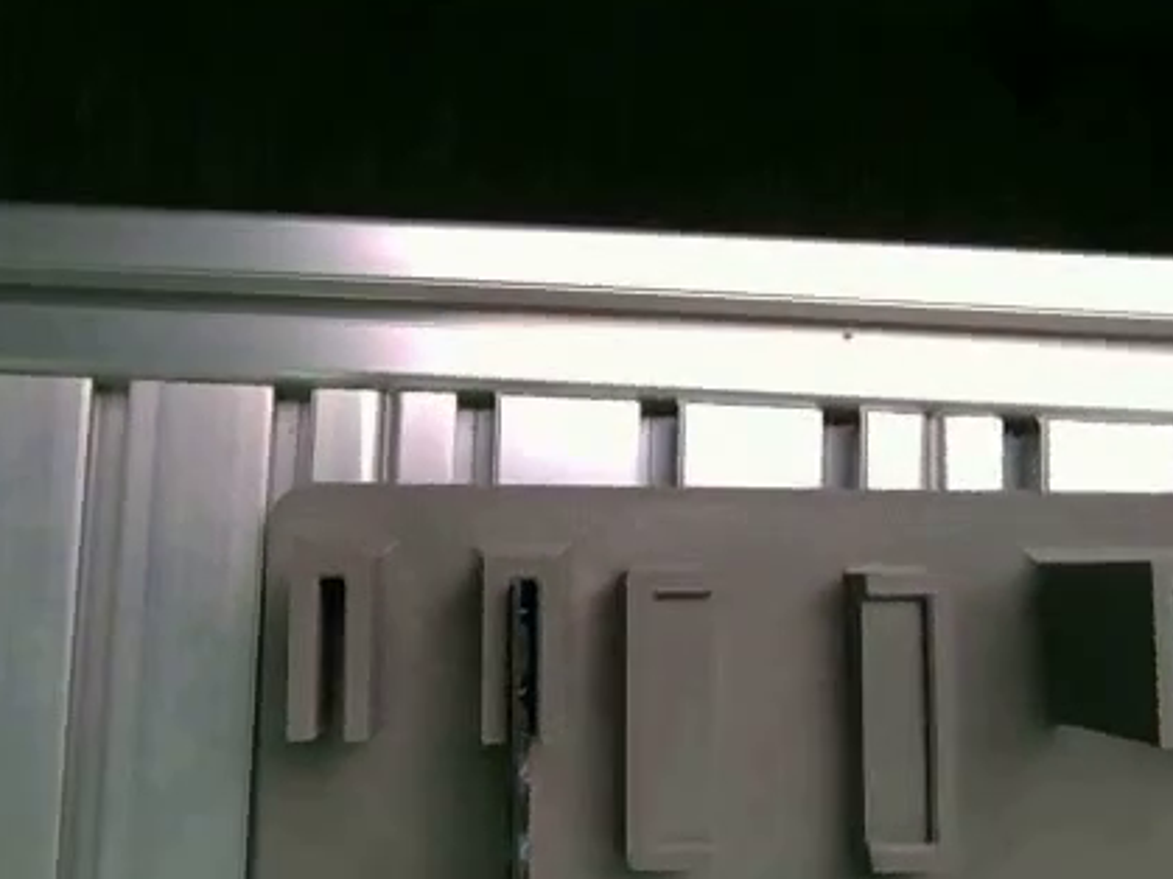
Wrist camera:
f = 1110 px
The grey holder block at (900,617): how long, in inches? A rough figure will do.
approximately 2in

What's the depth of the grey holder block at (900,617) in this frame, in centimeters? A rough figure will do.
approximately 22cm

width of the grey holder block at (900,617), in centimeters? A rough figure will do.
approximately 2cm

